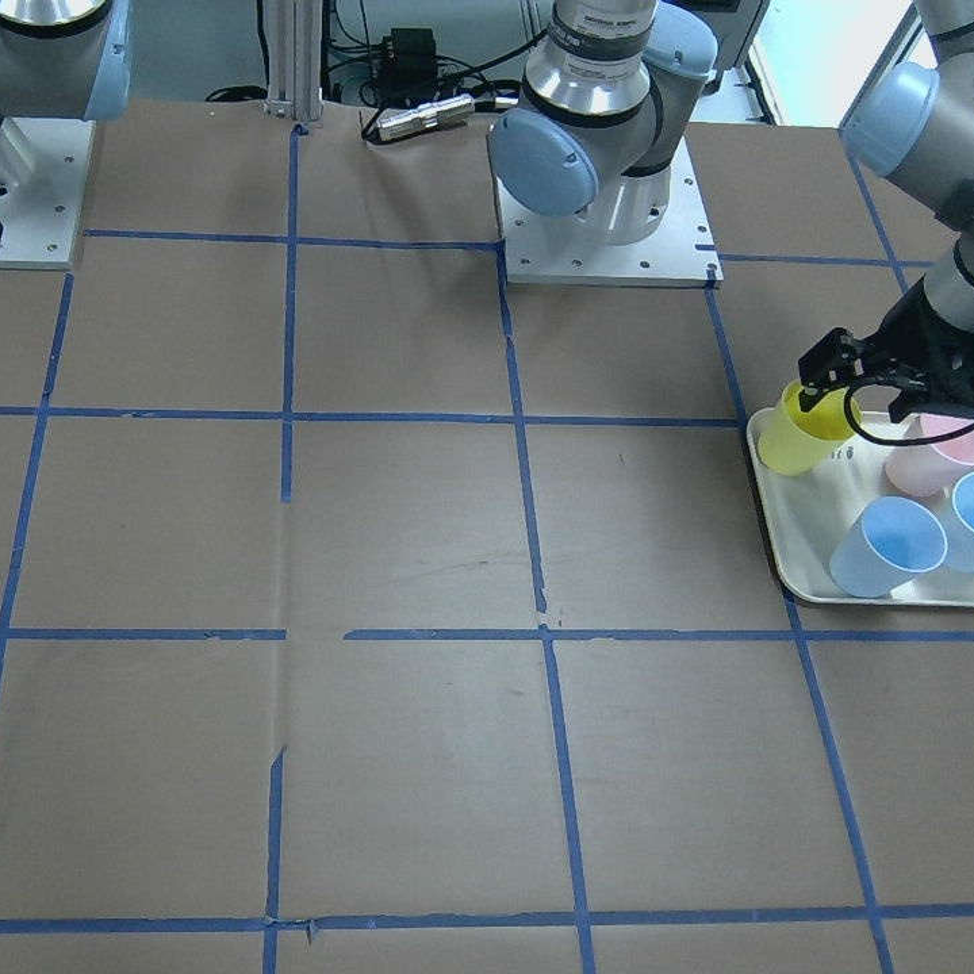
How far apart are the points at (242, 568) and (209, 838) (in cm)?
24.0
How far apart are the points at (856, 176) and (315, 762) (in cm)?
99.5
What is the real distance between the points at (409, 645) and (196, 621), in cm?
19.5
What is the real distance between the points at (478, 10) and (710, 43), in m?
1.65
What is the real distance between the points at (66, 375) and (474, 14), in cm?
185.8
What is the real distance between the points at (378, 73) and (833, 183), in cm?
135.2
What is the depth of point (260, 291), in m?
1.04
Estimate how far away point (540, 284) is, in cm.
108.0
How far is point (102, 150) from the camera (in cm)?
115.4
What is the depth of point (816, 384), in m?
0.87
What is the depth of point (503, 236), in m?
1.09
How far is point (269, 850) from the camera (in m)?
0.76
